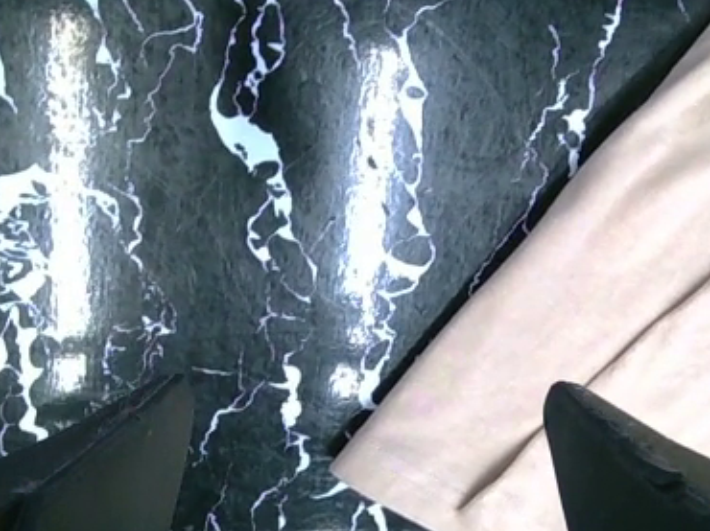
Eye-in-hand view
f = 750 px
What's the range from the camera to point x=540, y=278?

The range from the camera to point x=540, y=278 is 31.2 centimeters.

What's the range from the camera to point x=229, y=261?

The range from the camera to point x=229, y=261 is 29.0 centimeters.

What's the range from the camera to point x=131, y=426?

The range from the camera to point x=131, y=426 is 11.5 centimeters.

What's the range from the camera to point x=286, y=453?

The range from the camera to point x=286, y=453 is 32.2 centimeters.

